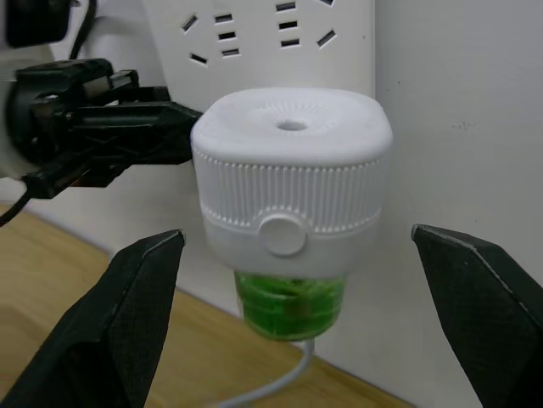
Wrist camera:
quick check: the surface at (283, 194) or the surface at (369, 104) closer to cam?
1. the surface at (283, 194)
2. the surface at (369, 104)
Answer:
1
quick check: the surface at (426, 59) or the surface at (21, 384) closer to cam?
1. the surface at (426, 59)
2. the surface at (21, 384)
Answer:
2
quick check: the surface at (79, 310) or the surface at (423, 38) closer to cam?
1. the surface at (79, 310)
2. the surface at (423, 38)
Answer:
1
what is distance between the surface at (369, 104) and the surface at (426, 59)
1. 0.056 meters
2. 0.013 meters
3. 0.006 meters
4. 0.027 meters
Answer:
1
